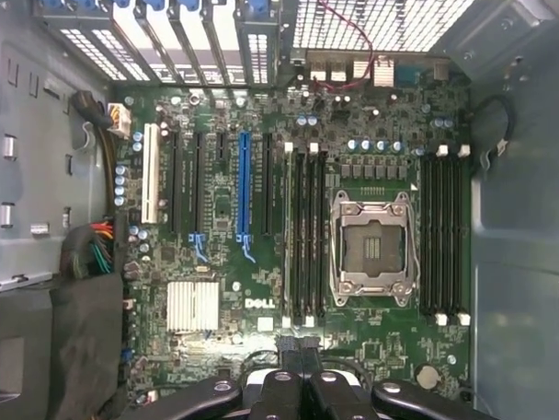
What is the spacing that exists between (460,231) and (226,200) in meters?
0.212

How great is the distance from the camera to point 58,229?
0.824 ft

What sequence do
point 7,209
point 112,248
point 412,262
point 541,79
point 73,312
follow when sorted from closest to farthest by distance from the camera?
point 7,209 → point 73,312 → point 541,79 → point 112,248 → point 412,262

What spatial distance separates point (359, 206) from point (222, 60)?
16.8 cm

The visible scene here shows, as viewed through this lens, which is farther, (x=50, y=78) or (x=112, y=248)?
(x=112, y=248)

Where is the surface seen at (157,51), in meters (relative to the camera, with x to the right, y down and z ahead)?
(-0.089, -0.115, 0.263)

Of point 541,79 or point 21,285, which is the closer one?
point 21,285

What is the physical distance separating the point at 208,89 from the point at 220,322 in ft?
0.687

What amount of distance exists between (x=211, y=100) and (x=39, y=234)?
177mm

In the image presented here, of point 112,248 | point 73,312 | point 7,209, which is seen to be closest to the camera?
point 7,209

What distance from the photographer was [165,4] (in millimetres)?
218

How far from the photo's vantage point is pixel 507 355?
0.277 metres

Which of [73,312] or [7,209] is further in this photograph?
[73,312]

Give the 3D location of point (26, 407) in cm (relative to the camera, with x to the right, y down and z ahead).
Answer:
(-13.7, 10.7, 19.3)

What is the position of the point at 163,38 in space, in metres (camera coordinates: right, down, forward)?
(-0.079, -0.116, 0.245)

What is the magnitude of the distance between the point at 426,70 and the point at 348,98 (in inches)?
2.95

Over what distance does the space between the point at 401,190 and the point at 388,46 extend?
0.122m

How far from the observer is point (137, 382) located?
0.316 meters

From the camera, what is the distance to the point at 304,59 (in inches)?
12.04

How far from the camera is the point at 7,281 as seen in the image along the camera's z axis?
20.0 cm

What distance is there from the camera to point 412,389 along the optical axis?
0.092 m

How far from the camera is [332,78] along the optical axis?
31.8 centimetres

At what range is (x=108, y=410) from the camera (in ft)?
0.931
